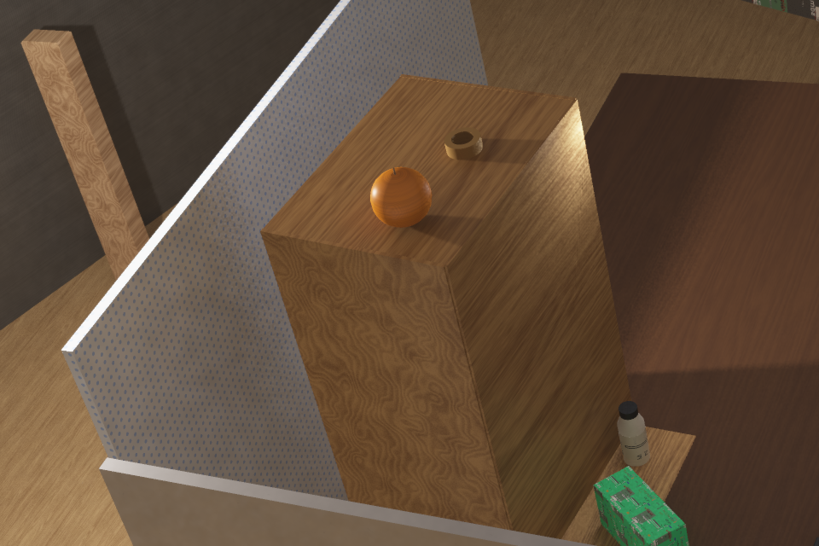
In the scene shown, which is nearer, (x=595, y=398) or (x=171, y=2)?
(x=595, y=398)

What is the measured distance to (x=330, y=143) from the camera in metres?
3.33

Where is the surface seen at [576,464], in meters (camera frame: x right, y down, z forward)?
(0.261, 0.299, 2.773)

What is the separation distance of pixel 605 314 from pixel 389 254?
0.53m

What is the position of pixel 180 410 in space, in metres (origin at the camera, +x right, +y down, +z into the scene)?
(-0.383, 0.230, 2.964)

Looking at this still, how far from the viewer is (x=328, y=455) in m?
3.46

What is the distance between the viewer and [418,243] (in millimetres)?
2366

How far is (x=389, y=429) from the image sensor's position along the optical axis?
2611mm

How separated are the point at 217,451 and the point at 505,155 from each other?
0.90 m

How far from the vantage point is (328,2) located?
5476 mm

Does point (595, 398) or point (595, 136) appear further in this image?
point (595, 136)

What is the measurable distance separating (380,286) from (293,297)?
0.17 m

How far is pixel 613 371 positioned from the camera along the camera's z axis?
2835mm

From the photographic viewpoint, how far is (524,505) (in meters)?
2.64

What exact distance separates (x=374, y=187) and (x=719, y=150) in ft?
4.24

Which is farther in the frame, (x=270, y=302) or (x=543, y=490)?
(x=270, y=302)

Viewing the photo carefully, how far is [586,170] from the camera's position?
8.602ft
